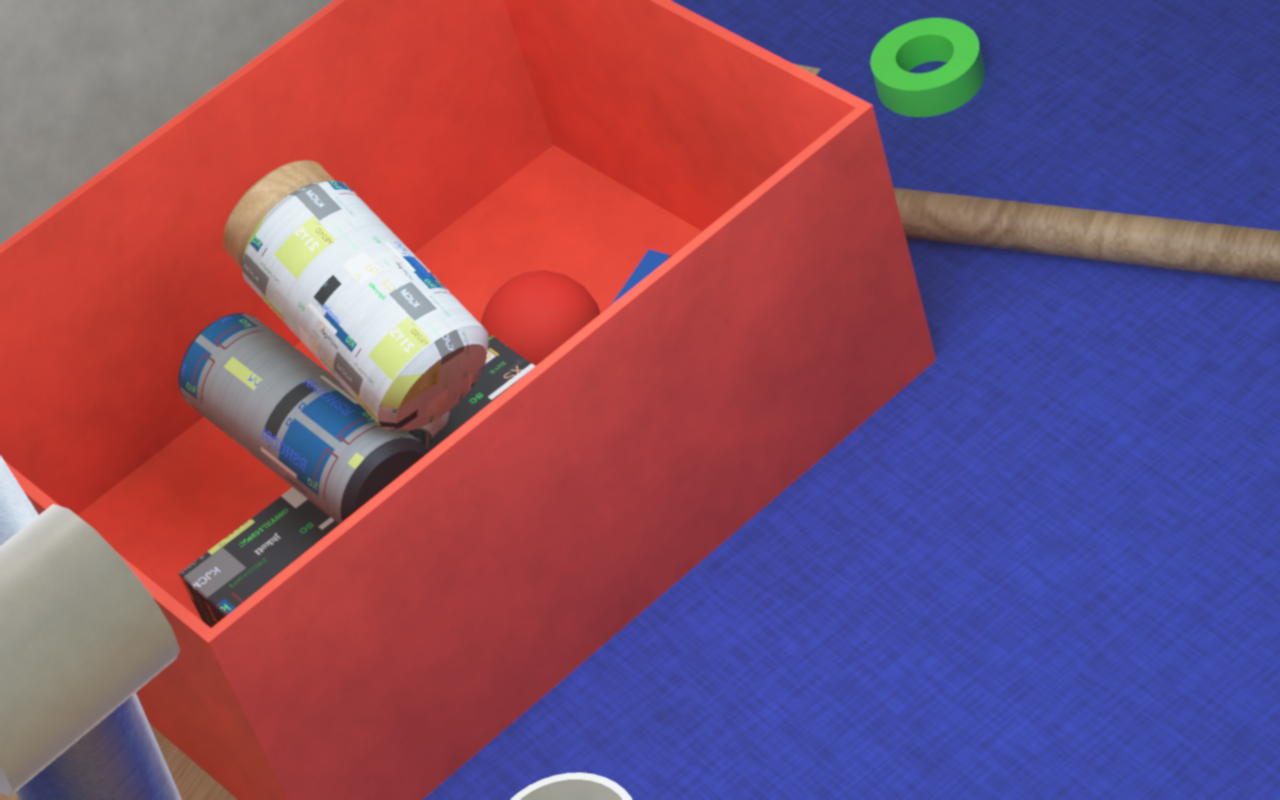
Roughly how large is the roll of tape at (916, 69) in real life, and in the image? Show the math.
True size ≈ 5.8 cm
Endpoints: (875, 80), (980, 54)
Size in pixels = √((980 - 875)² + (80 - 54)²) = 108 px
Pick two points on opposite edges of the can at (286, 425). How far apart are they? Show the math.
True size ≈ 5.2 cm
Endpoints: (259, 460), (328, 373)
Size in pixels = √((328 - 259)² + (460 - 373)²) = 111 px
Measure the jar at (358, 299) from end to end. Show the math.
True size ≈ 13.7 cm
Endpoints: (251, 187), (456, 402)
Size in pixels = √((456 - 251)² + (402 - 187)²) = 297 px
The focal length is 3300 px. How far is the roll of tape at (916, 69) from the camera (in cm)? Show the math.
Distance from the camera = focal length × true size / size in pixels = 3300 × 5.8 / 108 = 177.2 cm
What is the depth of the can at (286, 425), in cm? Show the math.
Distance from the camera = focal length × true size / size in pixels = 3300 × 5.2 / 111 = 154.6 cm
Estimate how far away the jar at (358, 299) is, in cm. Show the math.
Distance from the camera = focal length × true size / size in pixels = 3300 × 13.7 / 297 = 152.2 cm
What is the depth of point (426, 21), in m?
1.729
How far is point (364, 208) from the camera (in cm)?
153.3
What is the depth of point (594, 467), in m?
1.509
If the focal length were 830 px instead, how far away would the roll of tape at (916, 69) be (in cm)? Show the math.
Distance from the camera = focal length × true size / size in pixels = 830 × 5.8 / 108 = 44.6 cm
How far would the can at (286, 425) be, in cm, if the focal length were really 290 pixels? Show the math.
Distance from the camera = focal length × true size / size in pixels = 290 × 5.2 / 111 = 13.6 cm
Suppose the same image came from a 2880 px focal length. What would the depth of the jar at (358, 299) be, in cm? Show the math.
Distance from the camera = focal length × true size / size in pixels = 2880 × 13.7 / 297 = 132.8 cm
